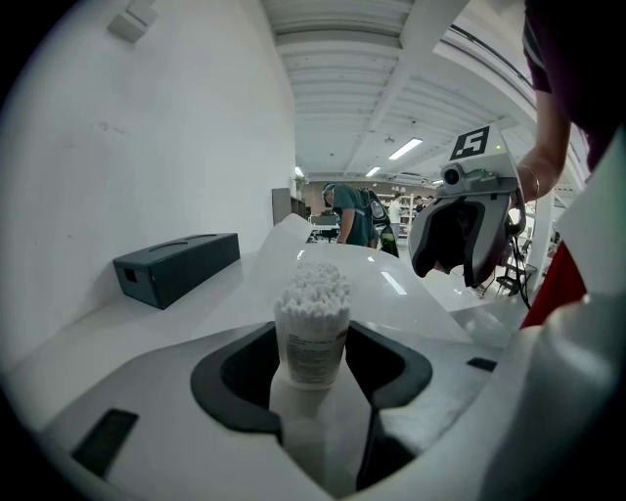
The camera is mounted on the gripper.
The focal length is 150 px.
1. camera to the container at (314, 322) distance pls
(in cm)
8.9 cm
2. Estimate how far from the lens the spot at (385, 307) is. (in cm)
17.5 cm
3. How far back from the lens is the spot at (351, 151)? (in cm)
324.5 cm
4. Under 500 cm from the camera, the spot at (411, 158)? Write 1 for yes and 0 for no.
1
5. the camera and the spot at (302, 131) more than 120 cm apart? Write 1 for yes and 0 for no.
1
